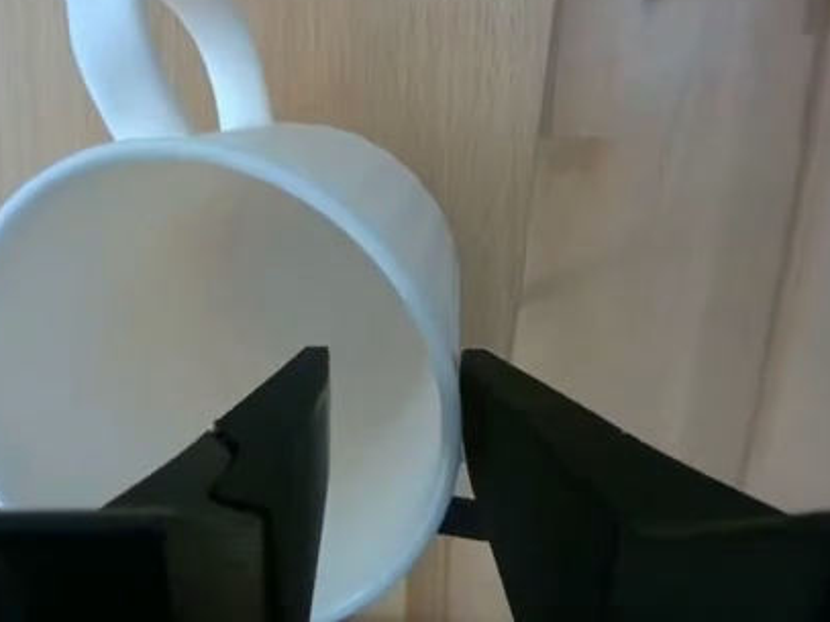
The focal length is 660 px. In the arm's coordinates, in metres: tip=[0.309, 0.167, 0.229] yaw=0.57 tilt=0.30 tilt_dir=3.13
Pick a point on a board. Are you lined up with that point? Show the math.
Board: at (372, 11)
Going straight down, the gripper lands at: (477, 212)
Gap right in the image ~ -0.024 m
Gap up in the image ~ 0.076 m
Image right, in the arm's axes = (cos(yaw), sin(yaw)) = (cos(0.57), sin(0.57)) = (0.842, 0.540)
Image up, in the arm's axes = (-sin(yaw), cos(yaw)) = (-0.540, 0.842)
Move = gap right * image right + gap up * image up = -0.024 * (0.842, 0.540) + 0.076 * (-0.540, 0.842) = (-0.061, 0.051) m
Target = tip + move = (0.309, 0.167) + (-0.061, 0.051) = (0.248, 0.218) m
Length of the move = sqrt((-0.061)**2 + 0.051**2) = 0.080 m
Lined up (within 0.02 m)? 0.080 >= 0.02, so no
